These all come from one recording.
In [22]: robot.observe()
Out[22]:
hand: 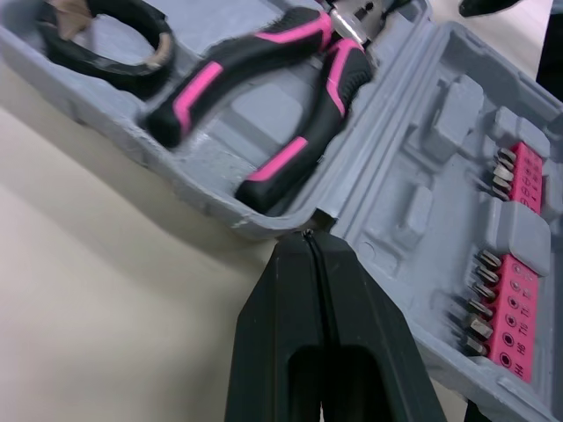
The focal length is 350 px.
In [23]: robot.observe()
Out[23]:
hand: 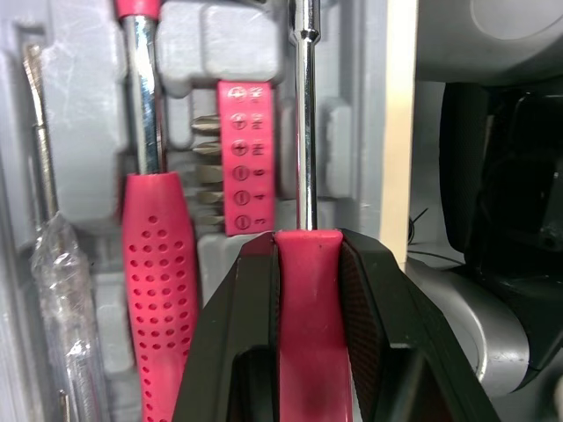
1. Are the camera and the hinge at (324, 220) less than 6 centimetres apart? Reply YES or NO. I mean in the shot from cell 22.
NO.
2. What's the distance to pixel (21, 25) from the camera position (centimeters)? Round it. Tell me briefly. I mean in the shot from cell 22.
10 centimetres or so.
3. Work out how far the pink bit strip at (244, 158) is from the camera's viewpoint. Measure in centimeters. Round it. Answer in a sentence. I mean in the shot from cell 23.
I'd say 11 centimetres.
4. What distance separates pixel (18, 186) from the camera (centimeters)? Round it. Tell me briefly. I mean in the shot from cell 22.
Depth: 10 centimetres.
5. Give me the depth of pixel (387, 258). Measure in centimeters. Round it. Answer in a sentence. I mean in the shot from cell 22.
The depth is 12 centimetres.
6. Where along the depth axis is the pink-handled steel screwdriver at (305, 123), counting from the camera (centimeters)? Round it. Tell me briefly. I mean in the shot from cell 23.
Estimated at 10 centimetres.
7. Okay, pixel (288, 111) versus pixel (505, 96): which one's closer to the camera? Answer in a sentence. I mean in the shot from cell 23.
That would be pixel (288, 111).
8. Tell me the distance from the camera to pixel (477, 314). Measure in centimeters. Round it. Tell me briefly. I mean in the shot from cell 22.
Estimated at 13 centimetres.
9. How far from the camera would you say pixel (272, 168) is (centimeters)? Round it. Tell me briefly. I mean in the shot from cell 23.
Depth: 11 centimetres.
